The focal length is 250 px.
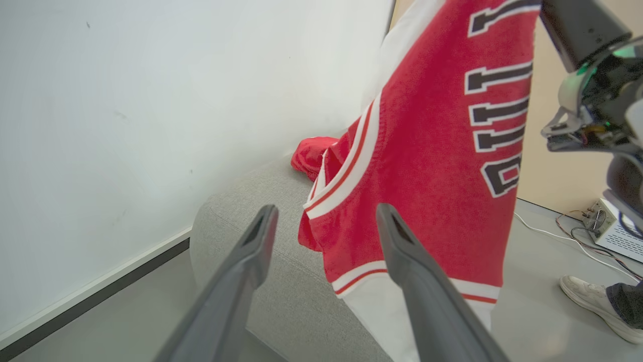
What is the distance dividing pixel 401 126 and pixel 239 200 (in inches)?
15.17

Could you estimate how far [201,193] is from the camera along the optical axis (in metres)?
0.756

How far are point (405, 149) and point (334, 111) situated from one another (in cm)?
116.8

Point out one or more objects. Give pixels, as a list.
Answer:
- small pale box (610, 229)

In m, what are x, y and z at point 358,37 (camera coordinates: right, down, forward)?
(0.174, -0.742, 1.170)

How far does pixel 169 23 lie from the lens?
1.638 ft

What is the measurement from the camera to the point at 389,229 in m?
0.093

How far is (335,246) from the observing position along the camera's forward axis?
209 millimetres

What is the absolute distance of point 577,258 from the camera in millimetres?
1043

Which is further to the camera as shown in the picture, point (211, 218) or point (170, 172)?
point (170, 172)

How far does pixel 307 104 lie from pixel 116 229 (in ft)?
2.576

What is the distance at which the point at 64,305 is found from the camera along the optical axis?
0.516 m

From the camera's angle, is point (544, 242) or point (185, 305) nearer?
point (185, 305)

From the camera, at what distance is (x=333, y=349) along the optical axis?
0.372 meters

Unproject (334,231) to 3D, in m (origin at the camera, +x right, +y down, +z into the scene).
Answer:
(0.011, 0.034, 0.206)

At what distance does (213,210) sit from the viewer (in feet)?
1.559

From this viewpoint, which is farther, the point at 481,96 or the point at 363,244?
the point at 363,244

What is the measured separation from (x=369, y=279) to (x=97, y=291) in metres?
0.715
